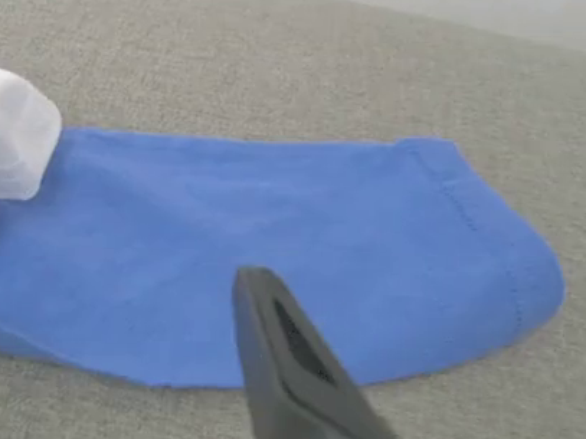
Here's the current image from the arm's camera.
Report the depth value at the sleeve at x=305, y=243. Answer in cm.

The depth is 26.2 cm.

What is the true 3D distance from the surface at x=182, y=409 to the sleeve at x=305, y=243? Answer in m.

Somewhere around 0.078 m.

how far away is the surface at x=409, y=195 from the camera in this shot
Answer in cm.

Its depth is about 28.6 cm.

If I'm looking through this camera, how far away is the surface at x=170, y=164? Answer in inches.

About 10.6 in.

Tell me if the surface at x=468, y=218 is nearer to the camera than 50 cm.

Yes

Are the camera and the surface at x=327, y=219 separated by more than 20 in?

No

